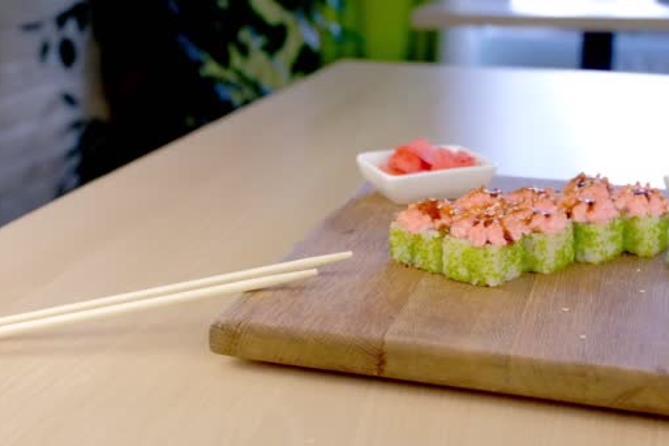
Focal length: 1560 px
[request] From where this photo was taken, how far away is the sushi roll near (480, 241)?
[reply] 78.2 cm
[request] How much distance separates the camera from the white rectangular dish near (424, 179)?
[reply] 93.8 cm
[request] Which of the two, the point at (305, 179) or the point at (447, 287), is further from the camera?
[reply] the point at (305, 179)
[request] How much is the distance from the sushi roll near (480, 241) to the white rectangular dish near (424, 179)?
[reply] 16.2 cm
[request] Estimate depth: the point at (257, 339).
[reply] 74.6 cm
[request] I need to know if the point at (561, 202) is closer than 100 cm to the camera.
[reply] yes
